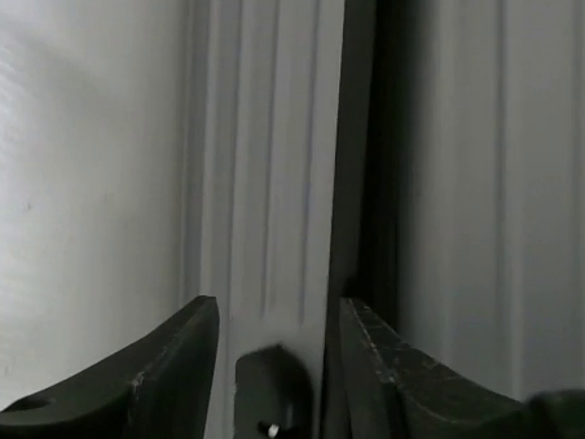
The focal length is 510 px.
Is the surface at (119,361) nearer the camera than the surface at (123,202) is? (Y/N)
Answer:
Y
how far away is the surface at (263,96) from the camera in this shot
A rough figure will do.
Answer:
That's 176 mm.
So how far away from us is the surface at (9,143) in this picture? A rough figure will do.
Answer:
Approximately 185 mm.
